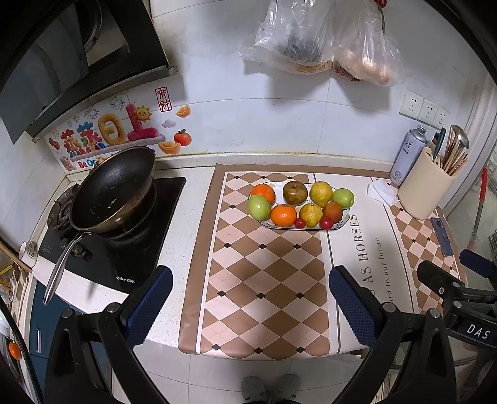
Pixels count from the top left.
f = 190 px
Say how far the reddish fruit @ column 332, row 211 is from the black wok @ column 113, row 189. (in centimetres) Use a full sentence.
Answer:
The 3D distance between the reddish fruit and the black wok comes to 65.4 cm.
Find which of the reddish fruit and the black wok lies farther from the camera. Use a full sentence.
Answer:
Of the two, the reddish fruit and the black wok, the farther is the black wok.
What width must the gripper clear to close on the brown pear? (in centimetres) Use a full sentence.
Answer:
The true width of the brown pear is 6.4 cm.
Quick one: depth of the brown pear? (in centimetres) Use a full sentence.
Answer:
Relative to the camera, the brown pear sits at a depth of 46.9 cm.
If I'm looking through this camera, how far away is the oval patterned plate? (in centimetres) Use a full sentence.
Answer:
Relative to the camera, the oval patterned plate sits at a depth of 44.8 cm.
